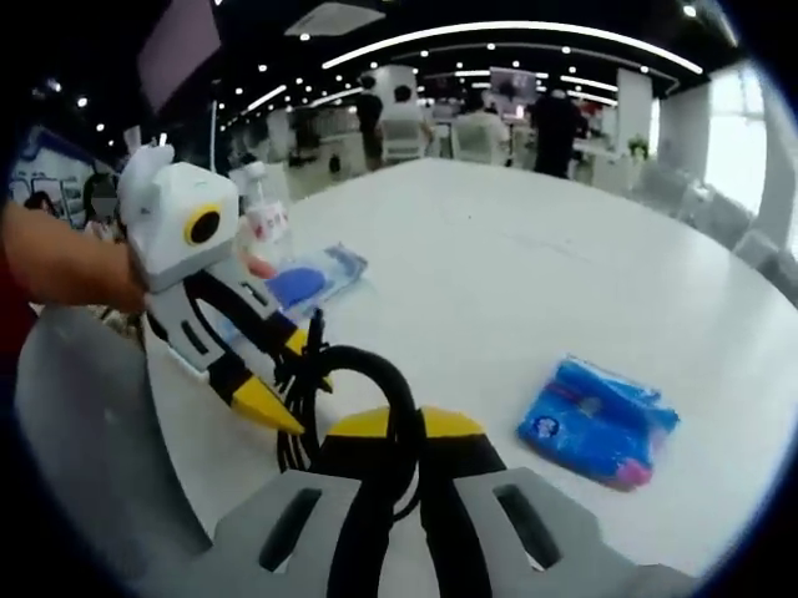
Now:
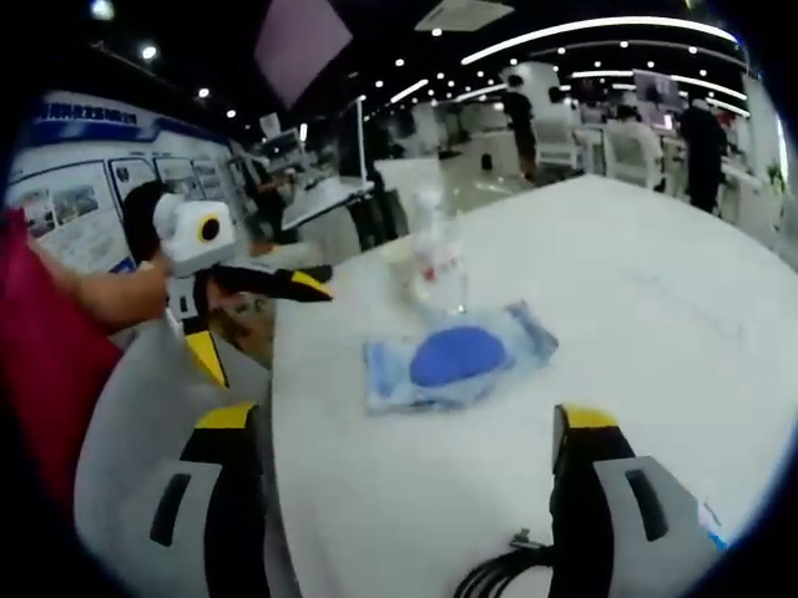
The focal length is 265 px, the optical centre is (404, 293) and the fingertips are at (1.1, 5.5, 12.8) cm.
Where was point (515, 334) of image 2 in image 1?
[332, 265]
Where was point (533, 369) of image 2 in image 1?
[347, 285]
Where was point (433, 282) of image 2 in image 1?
[263, 238]
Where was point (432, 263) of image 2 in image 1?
[259, 222]
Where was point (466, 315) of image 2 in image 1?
[294, 262]
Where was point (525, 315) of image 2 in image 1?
[340, 252]
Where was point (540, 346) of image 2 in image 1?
[352, 269]
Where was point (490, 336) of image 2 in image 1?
[312, 271]
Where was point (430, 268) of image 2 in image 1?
[259, 226]
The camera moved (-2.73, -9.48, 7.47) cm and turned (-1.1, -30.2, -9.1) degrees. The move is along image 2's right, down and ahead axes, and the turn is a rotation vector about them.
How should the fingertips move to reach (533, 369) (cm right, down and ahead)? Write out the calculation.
In image 1: (347, 285)
Lens distortion: too large to triangulate
Depth by eye ≈ 25.7 cm
Right of the camera ≈ 14.0 cm
Down from the camera ≈ 8.3 cm
From the fingertips = (right, down, depth) - fingertips = (14.0, 8.3, 25.7) - (1.1, 5.5, 12.8) = (12.9, 2.8, 12.9) cm
Would the fingertips close on that exact spot? no
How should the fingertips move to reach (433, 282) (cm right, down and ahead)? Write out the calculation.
In image 1: (263, 238)
Lens distortion: too large to triangulate
Depth by eye ≈ 32.8 cm
Right of the camera = (x - centre x) · depth / focal length = (433 - 404) · 32.8 / 265 = 3.6 cm
Down from the camera = (y - centre y) · depth / focal length = (282 - 293) · 32.8 / 265 = -1.4 cm
From the fingertips = (right, down, depth) - fingertips = (3.6, -1.4, 32.8) - (1.1, 5.5, 12.8) = (2.5, -6.9, 20.0) cm
Would the fingertips close on that exact spot? no
